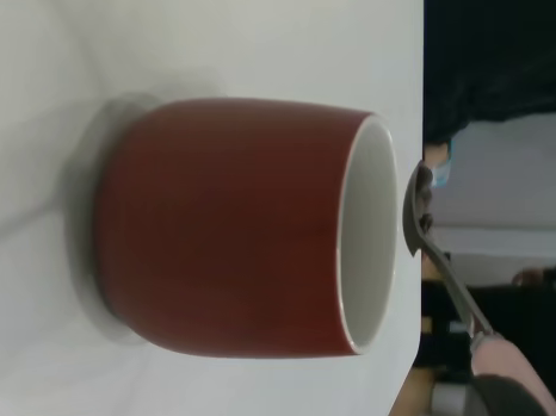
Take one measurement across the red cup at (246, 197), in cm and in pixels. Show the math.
Real span ≈ 8.7 cm
Edges: (246, 99), (246, 356)
Span in the image = 356 - 99 = 257 px
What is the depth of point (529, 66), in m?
1.052
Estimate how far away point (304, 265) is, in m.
0.212
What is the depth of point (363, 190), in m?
0.264
